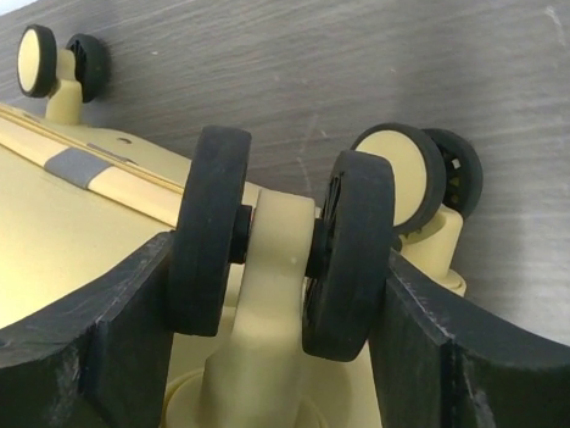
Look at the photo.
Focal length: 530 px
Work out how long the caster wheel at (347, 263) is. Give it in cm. 4.9 cm
